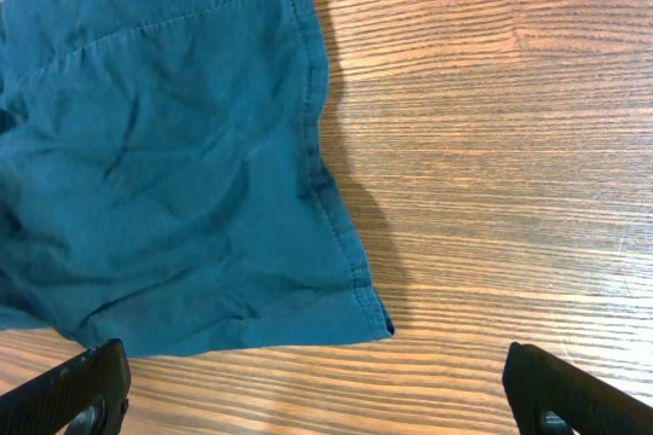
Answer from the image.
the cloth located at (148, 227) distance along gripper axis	172 mm.
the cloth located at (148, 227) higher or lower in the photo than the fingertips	Higher.
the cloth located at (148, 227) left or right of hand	Left.
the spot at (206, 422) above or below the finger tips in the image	Below.
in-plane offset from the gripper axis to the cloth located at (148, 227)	125 mm left / 49 mm down.
